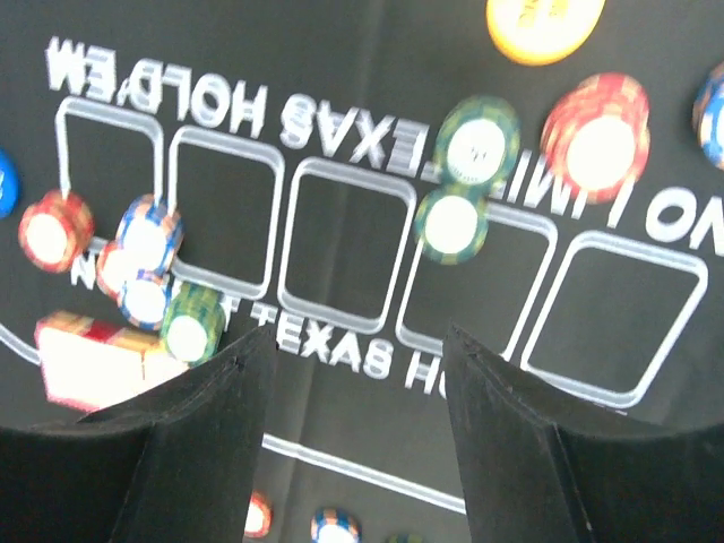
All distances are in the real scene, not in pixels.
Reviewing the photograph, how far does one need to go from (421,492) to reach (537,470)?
29.6 cm

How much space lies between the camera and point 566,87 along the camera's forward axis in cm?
20.9

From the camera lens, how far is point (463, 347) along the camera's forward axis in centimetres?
12.1

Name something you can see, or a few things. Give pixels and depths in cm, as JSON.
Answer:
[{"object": "yellow button", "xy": [545, 23], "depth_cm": 19.8}, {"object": "red chip", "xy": [596, 136], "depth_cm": 19.7}]

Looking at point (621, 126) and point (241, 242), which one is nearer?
point (621, 126)

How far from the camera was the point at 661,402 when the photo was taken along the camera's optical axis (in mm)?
262

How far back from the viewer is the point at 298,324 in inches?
11.68

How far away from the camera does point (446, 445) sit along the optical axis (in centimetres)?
31.0

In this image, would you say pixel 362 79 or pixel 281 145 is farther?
pixel 281 145

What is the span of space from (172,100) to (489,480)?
25.6cm

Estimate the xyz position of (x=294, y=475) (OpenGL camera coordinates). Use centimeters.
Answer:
(-5.5, -16.1, -35.6)

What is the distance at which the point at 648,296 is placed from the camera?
239mm

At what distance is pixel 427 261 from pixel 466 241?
0.03 m

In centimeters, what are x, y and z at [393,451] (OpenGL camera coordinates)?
(2.2, -12.8, -32.3)

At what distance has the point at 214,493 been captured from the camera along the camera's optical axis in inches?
3.53

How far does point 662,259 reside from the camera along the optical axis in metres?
0.23

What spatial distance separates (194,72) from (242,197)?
0.07 m

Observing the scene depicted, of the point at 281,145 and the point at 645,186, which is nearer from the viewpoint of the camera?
the point at 645,186
